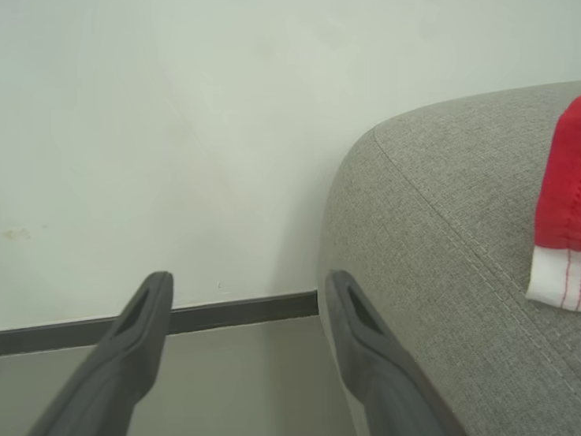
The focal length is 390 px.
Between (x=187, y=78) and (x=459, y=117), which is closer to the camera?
(x=459, y=117)

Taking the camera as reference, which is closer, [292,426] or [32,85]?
[32,85]

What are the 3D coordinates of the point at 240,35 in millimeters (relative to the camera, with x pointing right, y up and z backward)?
(-44, 159, -360)

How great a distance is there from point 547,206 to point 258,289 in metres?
0.413

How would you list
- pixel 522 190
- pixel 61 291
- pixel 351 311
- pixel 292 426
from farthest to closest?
1. pixel 61 291
2. pixel 292 426
3. pixel 522 190
4. pixel 351 311

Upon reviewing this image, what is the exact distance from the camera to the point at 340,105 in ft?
1.316

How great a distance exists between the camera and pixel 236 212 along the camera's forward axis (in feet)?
1.482

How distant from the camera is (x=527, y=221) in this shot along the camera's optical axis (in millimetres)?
188

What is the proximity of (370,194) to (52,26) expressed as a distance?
0.305m

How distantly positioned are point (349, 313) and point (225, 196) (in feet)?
1.191

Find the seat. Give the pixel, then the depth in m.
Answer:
(468, 368), 0.166 m

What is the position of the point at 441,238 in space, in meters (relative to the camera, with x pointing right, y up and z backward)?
(0.081, -0.012, -0.212)

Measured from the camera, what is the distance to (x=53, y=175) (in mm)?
399

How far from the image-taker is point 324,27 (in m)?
0.364

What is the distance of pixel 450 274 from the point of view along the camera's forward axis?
0.640 feet

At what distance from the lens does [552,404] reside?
133mm

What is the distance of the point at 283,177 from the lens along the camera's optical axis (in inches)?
17.14

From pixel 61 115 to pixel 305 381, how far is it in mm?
406
